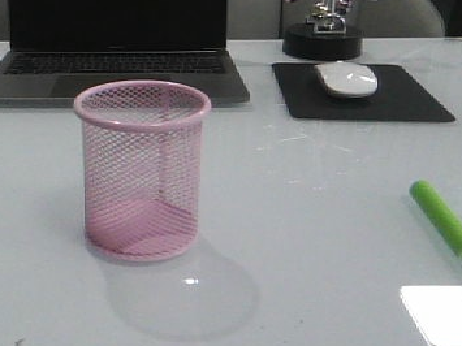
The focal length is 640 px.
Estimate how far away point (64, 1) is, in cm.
87.2
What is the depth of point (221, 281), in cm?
40.5
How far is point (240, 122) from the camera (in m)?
0.659
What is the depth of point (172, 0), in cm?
86.9
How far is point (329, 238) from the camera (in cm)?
45.1
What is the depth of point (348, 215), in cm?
48.6
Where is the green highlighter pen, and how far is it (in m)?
(460, 237), 0.414 m
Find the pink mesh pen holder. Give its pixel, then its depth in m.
(143, 139), 0.385 m
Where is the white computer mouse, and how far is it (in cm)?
(340, 79), 70.5 cm
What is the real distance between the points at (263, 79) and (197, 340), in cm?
49.7
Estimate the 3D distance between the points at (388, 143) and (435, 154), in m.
0.042
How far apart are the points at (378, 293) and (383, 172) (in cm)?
18.2
